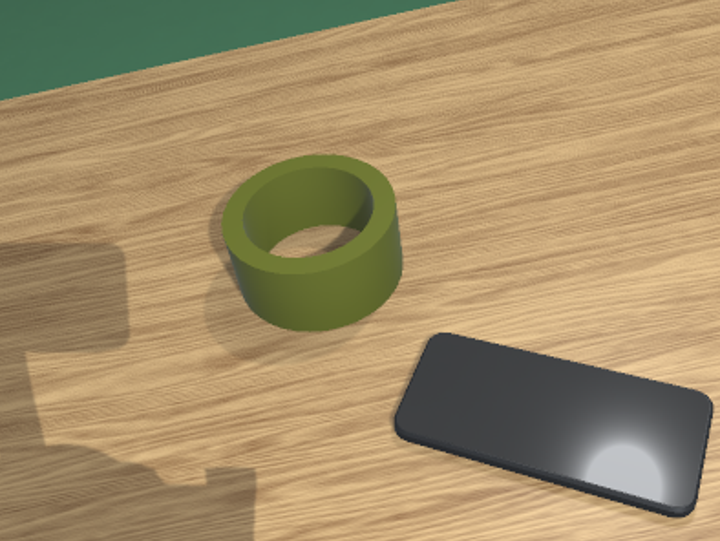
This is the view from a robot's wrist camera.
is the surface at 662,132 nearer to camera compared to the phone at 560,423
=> No
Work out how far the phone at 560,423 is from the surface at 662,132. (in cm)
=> About 24.4 cm.
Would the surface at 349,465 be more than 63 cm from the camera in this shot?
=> No
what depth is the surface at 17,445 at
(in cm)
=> Roughly 47.1 cm.
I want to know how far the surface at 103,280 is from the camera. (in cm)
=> Depth: 55.3 cm.
